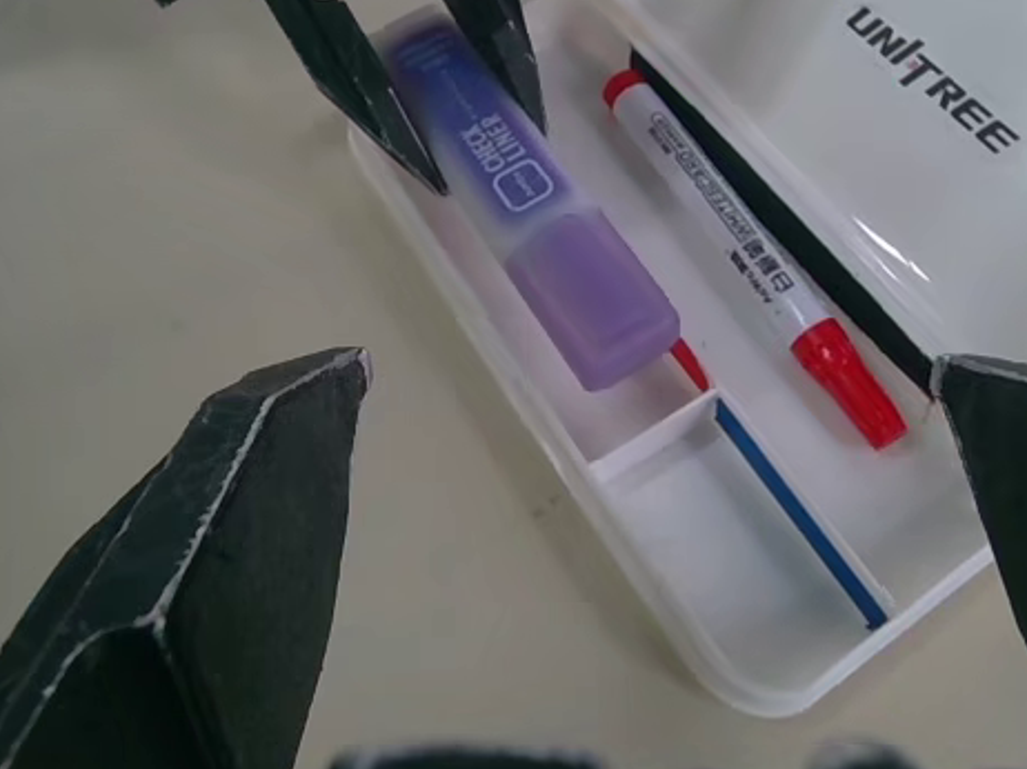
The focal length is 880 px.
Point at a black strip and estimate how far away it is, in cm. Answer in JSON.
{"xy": [828, 272], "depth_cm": 22.7}
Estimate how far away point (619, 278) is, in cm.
19.3
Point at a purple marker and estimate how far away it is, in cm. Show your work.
Position in the image: (576, 272)
Opposite edges: (476, 226), (559, 169)
Apparent size = sqrt((559 - 476)**2 + (226 - 169)**2) = 101 px
Actual size ~ 2.3 cm
Distance from the camera = focal length * actual size / apparent size = 880 * 2.3 / 101 = 20.0 cm
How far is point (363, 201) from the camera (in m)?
0.249
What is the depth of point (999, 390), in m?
0.088
